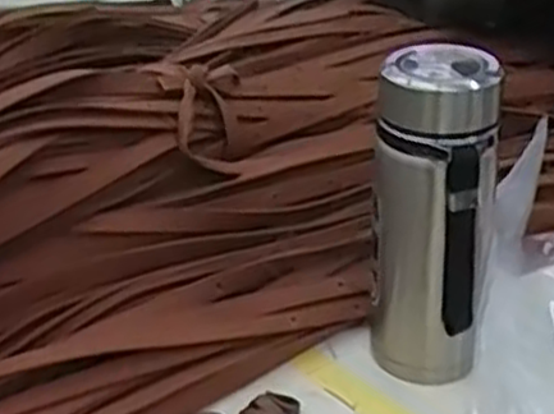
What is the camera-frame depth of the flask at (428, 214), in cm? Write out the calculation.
Edges: (443, 43), (419, 383)
Physical size across the view: about 20.3 cm
Size in pixels = sqrt((443 - 419)^2 + (383 - 43)^2) = 341 px
Focal length: about 900 px
Depth = focal length * physical size / size in pixels = 900 * 20.3 / 341 = 53.6 cm
